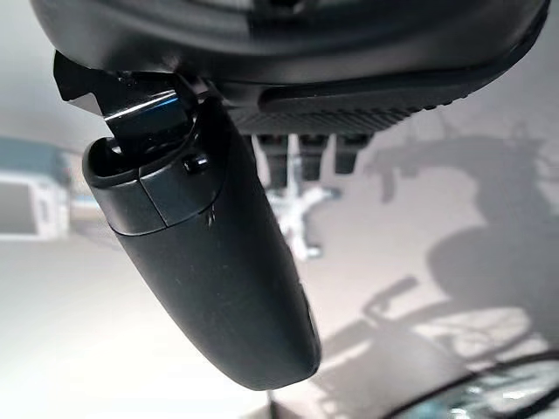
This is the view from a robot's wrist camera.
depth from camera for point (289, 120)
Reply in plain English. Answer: Point (289, 120) lies at roughly 7.2 centimeters from the camera.
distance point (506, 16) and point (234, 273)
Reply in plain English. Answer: The Euclidean distance from point (506, 16) to point (234, 273) measures 7.3 centimeters.
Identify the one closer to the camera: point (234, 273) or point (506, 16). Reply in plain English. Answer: Of point (234, 273) and point (506, 16), the lower depth value goes to point (506, 16).
